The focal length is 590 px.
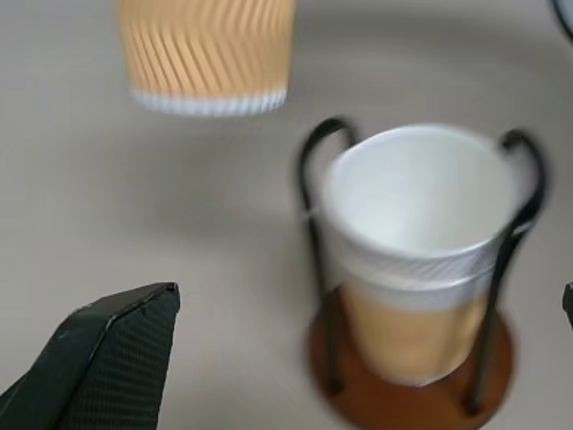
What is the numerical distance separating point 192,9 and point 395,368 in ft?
0.562

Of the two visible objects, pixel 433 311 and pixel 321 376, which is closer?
pixel 433 311

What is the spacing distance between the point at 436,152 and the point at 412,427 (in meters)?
0.124

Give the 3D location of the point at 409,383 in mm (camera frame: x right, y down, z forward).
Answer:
(59, 80, 270)

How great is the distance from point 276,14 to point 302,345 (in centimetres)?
17.0

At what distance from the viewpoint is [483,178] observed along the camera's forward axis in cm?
21.4

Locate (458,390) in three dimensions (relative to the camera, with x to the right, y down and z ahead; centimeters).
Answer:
(8.0, 8.2, 26.4)

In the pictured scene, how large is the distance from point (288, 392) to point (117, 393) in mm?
225

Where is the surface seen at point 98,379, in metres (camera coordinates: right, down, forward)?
(-0.022, 0.020, 0.069)

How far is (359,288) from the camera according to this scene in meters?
0.227

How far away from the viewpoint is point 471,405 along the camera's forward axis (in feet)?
0.834

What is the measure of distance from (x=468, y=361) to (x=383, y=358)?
0.046 m

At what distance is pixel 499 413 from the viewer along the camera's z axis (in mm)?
265

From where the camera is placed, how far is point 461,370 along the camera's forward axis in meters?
0.270

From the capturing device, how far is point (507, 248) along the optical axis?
19.7 cm

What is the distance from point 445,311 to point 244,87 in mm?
113

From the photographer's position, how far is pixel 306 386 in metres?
0.289

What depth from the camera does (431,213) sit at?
220 mm

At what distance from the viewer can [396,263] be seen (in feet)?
0.668
